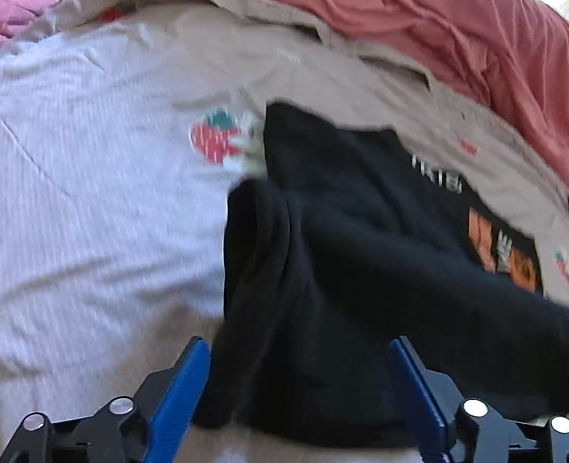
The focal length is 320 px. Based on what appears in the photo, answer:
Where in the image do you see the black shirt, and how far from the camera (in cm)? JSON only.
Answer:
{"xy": [402, 307], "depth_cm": 18.5}

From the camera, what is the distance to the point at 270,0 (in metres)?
0.432

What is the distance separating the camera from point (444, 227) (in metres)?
0.284

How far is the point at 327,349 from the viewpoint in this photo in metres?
0.163

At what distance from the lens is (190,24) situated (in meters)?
0.359

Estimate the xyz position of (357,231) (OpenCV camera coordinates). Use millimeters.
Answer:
(44, 0, 194)

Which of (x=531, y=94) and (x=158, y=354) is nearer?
(x=158, y=354)

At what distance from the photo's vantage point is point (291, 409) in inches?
5.74

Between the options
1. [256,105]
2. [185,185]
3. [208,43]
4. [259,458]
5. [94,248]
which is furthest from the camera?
[208,43]

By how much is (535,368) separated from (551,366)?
0.026 metres

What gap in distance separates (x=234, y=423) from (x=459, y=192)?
361 millimetres

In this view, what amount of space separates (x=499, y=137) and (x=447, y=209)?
40.6 centimetres

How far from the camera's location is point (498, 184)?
0.450 meters

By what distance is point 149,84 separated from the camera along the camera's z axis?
0.915ft

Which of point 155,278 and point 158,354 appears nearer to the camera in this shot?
point 158,354

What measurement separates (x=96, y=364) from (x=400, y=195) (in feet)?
0.833

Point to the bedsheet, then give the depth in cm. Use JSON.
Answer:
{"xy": [77, 202], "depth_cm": 18.5}

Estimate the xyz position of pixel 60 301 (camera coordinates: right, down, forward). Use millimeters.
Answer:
(-123, 35, 143)

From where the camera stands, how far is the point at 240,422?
0.475 feet
